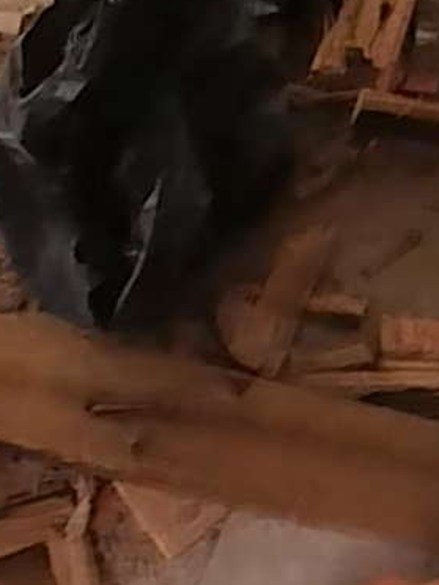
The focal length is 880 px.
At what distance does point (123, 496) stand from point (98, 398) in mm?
62

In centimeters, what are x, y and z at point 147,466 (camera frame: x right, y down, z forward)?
(-3.5, 8.3, 44.0)

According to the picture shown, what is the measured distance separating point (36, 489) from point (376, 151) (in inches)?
10.86

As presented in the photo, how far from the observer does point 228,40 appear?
1.413 ft

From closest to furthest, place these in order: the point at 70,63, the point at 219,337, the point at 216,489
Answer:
the point at 70,63 → the point at 216,489 → the point at 219,337

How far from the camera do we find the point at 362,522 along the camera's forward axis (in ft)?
1.425

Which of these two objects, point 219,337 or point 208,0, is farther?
point 219,337

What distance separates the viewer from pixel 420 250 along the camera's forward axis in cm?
52.2

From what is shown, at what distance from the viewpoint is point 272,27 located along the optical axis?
521 millimetres

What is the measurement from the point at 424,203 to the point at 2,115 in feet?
0.829

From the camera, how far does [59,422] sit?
445 millimetres

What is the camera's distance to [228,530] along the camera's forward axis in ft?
1.553

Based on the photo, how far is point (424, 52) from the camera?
0.555 m

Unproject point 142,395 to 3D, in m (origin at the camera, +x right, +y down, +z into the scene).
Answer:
(-0.038, 0.050, 0.445)

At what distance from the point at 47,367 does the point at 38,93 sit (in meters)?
0.137

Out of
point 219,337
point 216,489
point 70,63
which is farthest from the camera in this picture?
point 219,337

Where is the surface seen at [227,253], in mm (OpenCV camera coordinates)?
(5, -22, 500)

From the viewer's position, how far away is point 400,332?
1.639 feet

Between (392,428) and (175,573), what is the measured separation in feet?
0.442

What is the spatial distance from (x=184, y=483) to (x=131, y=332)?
0.259ft

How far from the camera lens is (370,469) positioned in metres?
0.438

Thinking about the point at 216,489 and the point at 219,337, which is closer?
the point at 216,489
